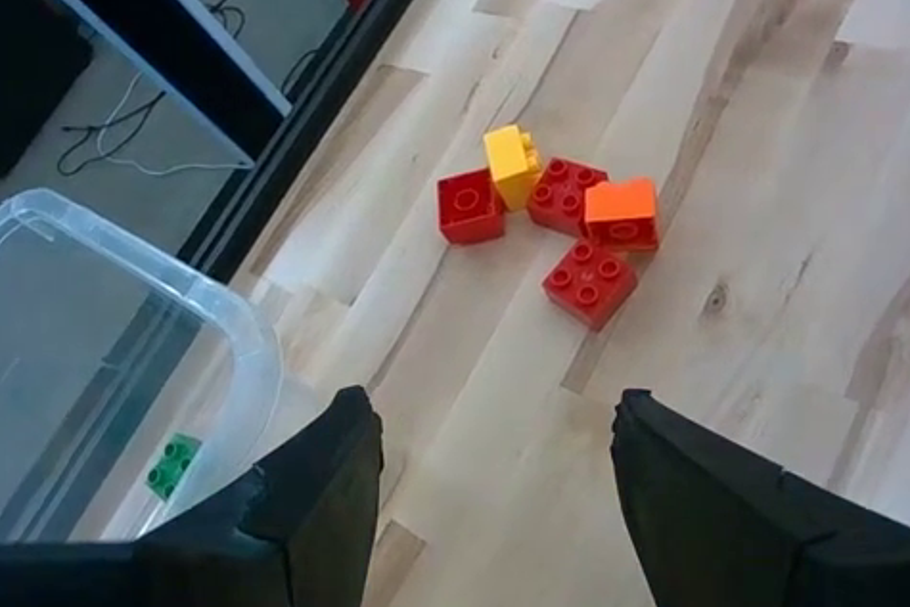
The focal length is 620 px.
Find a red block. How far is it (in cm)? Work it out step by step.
Pixel: (592, 280)
Edges: (562, 260), (619, 305)
Span in the image = √((619 − 562)² + (305 − 260)²) = 73 px
Real span ≈ 3.4 cm
Distance from the camera = focal length × real span / span in the image = 620 × 3.4 / 73 = 28.9 cm
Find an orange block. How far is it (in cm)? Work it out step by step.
Pixel: (621, 203)
Edges: (585, 214), (656, 214)
Span in the image = 656 − 585 = 71 px
Real span ≈ 3.2 cm
Distance from the camera = focal length × real span / span in the image = 620 × 3.2 / 71 = 27.9 cm
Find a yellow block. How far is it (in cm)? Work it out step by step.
Pixel: (516, 167)
Edges: (505, 127), (524, 203)
Span in the image = √((524 − 505)² + (203 − 127)²) = 78 px
Real span ≈ 4.2 cm
Distance from the camera = focal length × real span / span in the image = 620 × 4.2 / 78 = 33.4 cm
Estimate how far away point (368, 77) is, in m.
0.433
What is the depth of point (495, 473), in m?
0.296
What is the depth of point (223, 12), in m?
2.060
